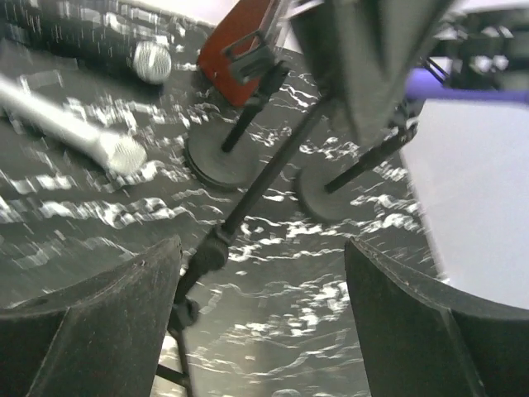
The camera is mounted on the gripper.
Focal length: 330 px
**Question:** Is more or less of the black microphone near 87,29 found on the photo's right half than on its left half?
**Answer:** Less

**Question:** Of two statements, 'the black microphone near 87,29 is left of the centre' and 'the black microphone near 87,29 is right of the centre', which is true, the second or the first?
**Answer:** The first

